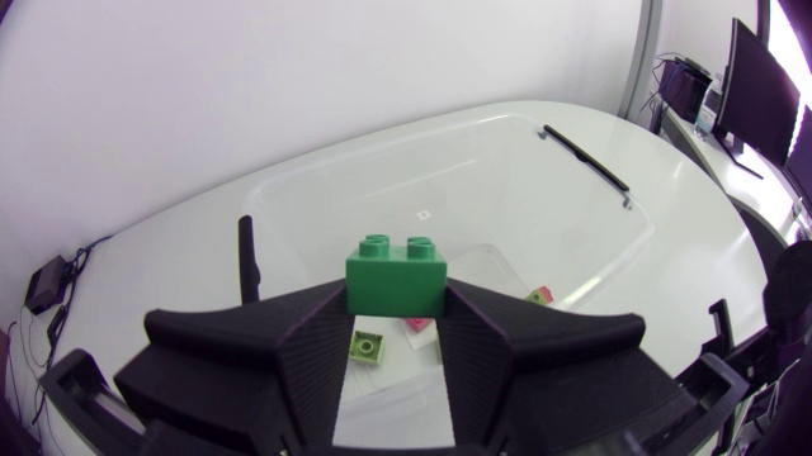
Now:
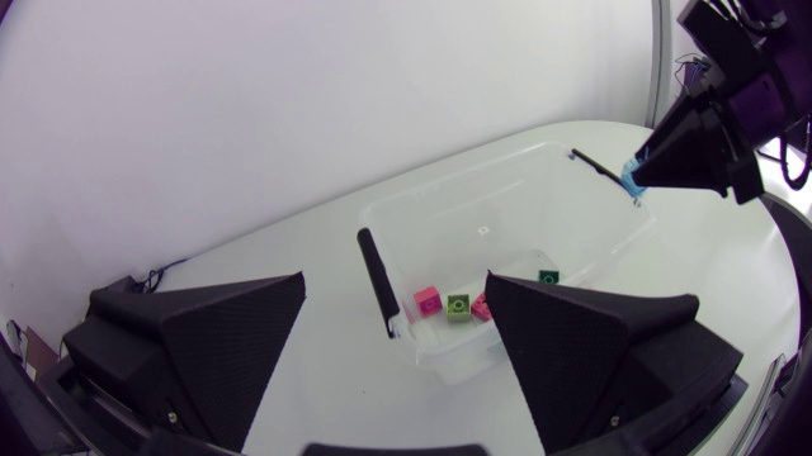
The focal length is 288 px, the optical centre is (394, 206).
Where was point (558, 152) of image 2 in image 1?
[526, 127]
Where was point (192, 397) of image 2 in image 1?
on the gripper
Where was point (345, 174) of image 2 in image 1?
[275, 141]
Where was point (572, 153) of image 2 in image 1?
[544, 131]
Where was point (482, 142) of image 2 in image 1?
[435, 114]
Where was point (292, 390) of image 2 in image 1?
hidden
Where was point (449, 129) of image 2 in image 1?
[397, 96]
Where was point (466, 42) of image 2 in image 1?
[426, 0]
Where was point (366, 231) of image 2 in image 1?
[247, 218]
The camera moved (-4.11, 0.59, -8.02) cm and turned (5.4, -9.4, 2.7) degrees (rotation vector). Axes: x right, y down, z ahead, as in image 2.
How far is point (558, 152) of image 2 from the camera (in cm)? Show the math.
Same point in image 1: (526, 127)
Lens distortion: too large to triangulate
Depth ≈ 33.1 cm
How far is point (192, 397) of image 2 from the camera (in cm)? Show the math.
Same point in image 1: it moves with the camera, so can't triangulate
Depth ≈ 4.0 cm
